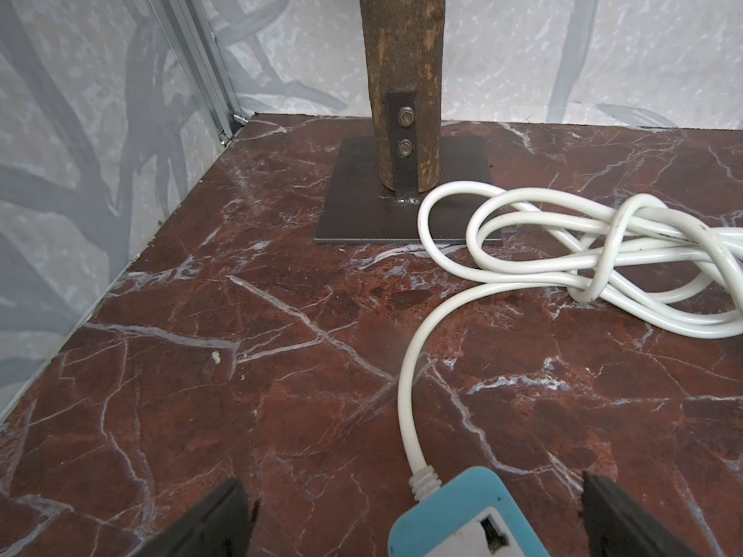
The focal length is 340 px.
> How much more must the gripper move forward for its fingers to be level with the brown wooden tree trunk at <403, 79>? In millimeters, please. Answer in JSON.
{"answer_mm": 190}
